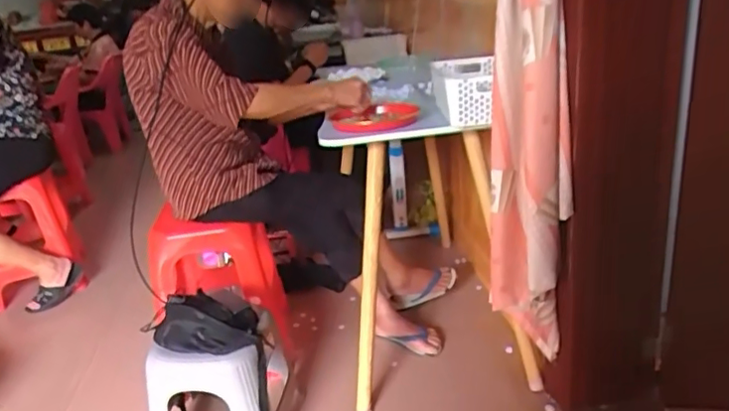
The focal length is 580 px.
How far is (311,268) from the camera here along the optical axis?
7.441 ft

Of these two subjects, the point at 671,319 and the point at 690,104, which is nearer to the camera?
the point at 690,104

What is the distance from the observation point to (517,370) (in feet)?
5.302

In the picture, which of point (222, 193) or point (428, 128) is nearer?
point (428, 128)

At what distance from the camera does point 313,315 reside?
1980 mm

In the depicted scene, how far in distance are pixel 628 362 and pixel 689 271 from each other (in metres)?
0.282

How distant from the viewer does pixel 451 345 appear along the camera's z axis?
1.745 metres

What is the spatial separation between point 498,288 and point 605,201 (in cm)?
30.9

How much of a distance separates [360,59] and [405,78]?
2.799ft

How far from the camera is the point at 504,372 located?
1637 mm

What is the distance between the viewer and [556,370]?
1498 millimetres

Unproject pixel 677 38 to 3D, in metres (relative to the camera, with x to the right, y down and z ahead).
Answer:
(0.577, -0.308, 1.075)

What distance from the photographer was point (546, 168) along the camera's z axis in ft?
4.077

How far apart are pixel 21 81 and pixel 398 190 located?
1441mm

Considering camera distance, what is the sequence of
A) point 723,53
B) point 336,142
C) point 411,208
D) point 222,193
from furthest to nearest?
point 411,208, point 222,193, point 336,142, point 723,53

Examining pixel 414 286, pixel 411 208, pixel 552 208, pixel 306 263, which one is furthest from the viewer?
pixel 411 208

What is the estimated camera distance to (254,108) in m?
1.346

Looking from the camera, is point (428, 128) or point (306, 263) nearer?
point (428, 128)

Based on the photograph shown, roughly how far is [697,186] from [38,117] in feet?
6.639

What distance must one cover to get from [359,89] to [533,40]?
39.5cm

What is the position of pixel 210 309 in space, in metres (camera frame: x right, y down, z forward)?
(-0.355, 0.238, 1.340)

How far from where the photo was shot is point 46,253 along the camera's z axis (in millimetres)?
2105

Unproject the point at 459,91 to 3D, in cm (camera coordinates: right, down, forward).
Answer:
(22.1, -26.5, 136.0)
